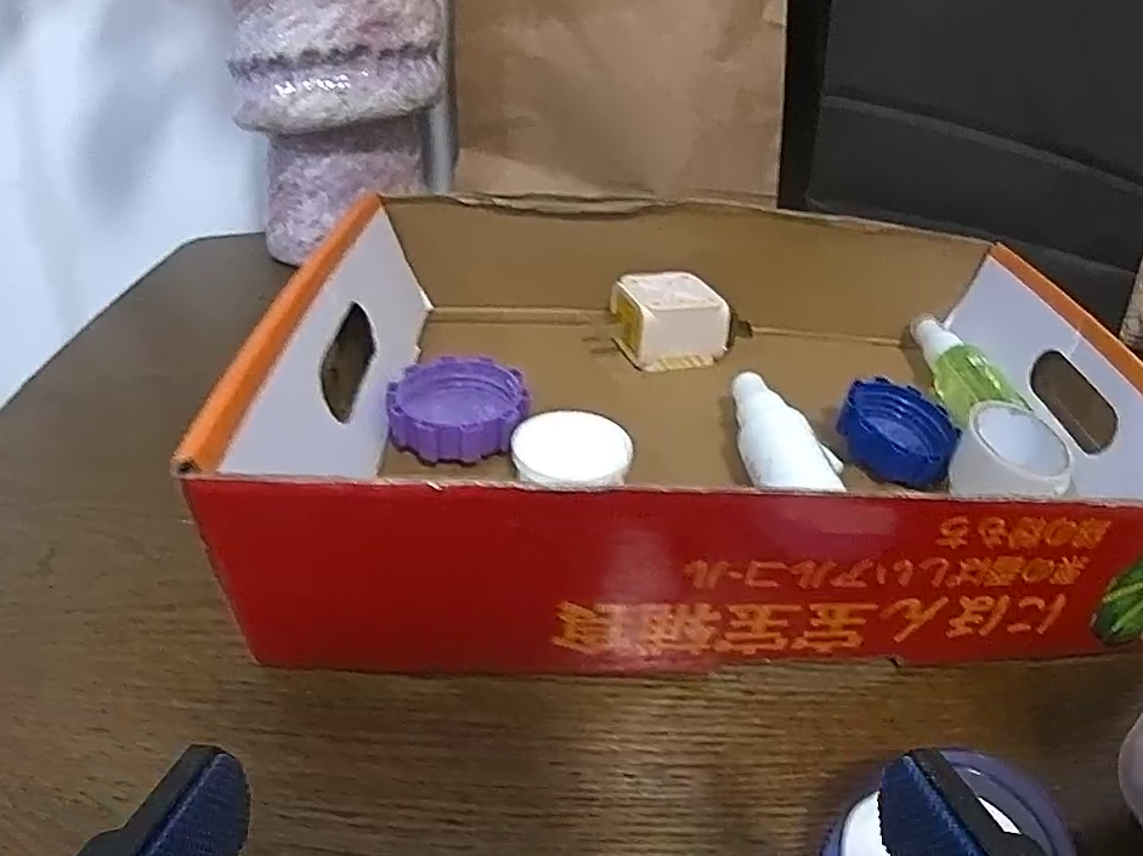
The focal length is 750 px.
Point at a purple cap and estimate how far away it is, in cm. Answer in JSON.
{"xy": [454, 411], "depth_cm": 26.6}
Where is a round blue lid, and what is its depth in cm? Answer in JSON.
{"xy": [900, 432], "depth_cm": 26.8}
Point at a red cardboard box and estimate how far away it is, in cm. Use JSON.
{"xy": [367, 559], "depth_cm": 16.9}
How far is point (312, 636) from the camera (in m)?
0.191
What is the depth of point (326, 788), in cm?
17.5
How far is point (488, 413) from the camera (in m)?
0.265
